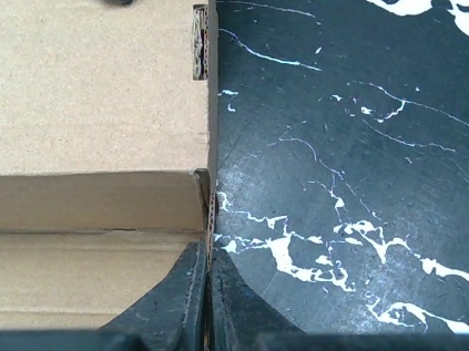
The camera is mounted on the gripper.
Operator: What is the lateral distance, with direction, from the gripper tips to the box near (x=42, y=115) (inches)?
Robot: 2.0 inches left
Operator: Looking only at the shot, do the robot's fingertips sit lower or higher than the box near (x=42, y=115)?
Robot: Lower
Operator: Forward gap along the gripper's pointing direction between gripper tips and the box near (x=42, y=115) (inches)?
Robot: Around 0.9 inches
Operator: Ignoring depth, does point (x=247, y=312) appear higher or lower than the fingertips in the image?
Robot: Lower
